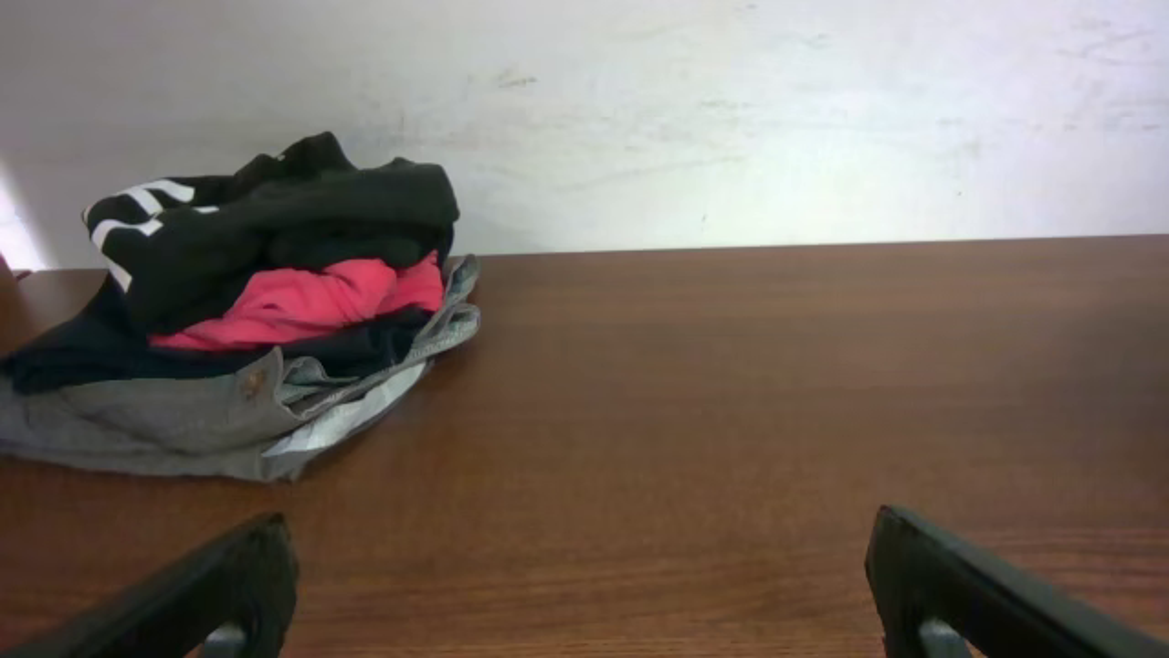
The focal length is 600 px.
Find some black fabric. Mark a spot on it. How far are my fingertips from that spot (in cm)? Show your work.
Where the fingertips would meet: at (580, 540), depth ≈ 9.5 cm
Black fabric: at (305, 212), depth ≈ 37.0 cm
Forward = object depth − fingertip depth = 37.0 − 9.5 = 27.5 cm
Right of the fingertips ≈ -17.5 cm
Down from the fingertips ≈ -10.8 cm
Distance = √(forward² + right² + down²) = √(27.5² + (-17.5)² + (-10.8)²) = 34.3 cm
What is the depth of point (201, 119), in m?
0.550
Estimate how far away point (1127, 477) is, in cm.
33.1
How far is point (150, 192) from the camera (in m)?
0.421
